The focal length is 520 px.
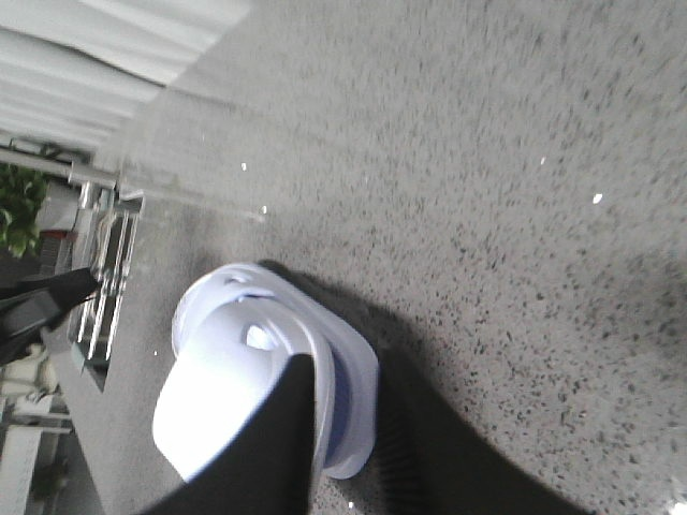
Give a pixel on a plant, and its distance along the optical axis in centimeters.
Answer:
(16, 209), 149.4 centimeters

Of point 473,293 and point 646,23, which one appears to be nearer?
point 646,23

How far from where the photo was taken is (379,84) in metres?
0.343

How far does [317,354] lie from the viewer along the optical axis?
247mm

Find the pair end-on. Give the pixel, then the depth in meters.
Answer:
(231, 376), 0.241 meters

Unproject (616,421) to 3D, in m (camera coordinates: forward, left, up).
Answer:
(0.179, -0.091, -0.059)

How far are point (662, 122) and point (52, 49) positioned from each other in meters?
0.937

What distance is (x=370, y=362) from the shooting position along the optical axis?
27.8cm

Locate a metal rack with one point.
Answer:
(102, 268)

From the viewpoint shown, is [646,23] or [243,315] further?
[243,315]

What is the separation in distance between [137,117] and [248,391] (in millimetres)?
994

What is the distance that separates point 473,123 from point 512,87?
2.5 centimetres

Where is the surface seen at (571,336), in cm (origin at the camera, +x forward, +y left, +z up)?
(19.9, -8.4, -3.4)

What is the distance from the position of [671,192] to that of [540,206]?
5.1cm

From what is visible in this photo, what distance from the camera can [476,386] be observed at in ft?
0.758

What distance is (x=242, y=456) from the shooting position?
0.076 meters

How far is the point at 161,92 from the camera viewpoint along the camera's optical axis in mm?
931

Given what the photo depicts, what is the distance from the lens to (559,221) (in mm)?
212

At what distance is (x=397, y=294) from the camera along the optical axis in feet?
0.943

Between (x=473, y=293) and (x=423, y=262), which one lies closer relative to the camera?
(x=473, y=293)
